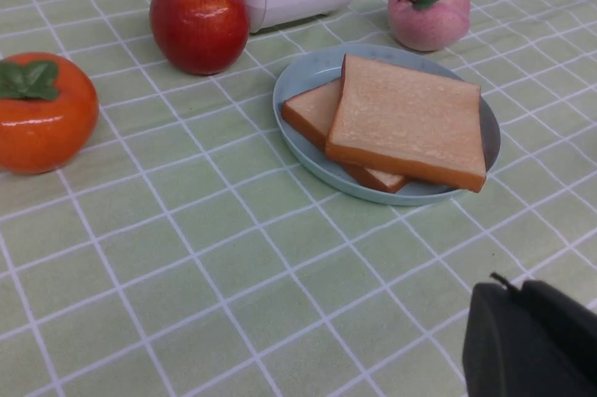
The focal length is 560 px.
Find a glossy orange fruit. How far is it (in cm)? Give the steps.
Position in the image: (28, 102)
Edges: (7, 57), (50, 170)
Span in the image = sqrt((50 - 7)^2 + (170 - 57)^2) = 121 px
True span: about 7.9 cm
Distance from the camera = focal length * true span / span in the image = 560 * 7.9 / 121 = 36.6 cm
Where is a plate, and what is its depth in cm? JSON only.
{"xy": [314, 70], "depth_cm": 49.1}
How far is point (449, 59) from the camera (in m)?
0.557
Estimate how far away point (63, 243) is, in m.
0.339
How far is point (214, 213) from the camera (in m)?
0.373
